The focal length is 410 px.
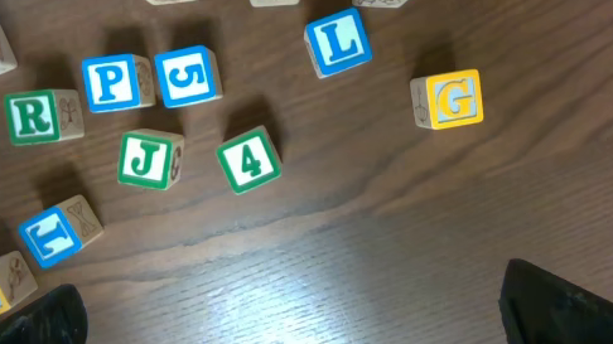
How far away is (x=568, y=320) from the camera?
77 mm

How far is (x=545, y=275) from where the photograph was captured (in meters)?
0.086

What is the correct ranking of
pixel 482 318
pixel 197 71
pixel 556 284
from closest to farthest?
pixel 556 284 < pixel 197 71 < pixel 482 318

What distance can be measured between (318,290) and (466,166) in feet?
0.419

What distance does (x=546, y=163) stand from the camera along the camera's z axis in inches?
10.86

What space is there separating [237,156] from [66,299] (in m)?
0.152

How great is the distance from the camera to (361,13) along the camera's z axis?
0.253m

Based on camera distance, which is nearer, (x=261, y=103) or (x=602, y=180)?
(x=261, y=103)

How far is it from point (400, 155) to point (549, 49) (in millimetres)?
113

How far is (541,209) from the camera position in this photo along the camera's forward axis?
0.922 ft

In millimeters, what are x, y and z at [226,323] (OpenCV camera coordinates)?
(-56, 105, 284)

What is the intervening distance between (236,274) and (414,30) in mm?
196

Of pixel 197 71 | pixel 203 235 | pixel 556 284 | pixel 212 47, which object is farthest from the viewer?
pixel 203 235

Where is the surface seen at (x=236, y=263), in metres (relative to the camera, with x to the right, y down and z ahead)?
(-0.048, 0.062, 0.277)

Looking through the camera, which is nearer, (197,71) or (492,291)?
(197,71)

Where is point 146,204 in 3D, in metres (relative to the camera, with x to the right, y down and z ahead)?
(-0.106, 0.022, 0.266)

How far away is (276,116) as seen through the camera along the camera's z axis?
261mm

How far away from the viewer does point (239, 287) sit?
28.0 centimetres

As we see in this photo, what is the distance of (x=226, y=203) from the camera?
0.269 meters

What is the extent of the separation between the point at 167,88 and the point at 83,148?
81mm

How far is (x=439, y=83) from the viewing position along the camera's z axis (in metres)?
0.231

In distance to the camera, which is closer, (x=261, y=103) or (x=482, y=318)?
(x=261, y=103)

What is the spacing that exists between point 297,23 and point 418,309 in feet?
0.681
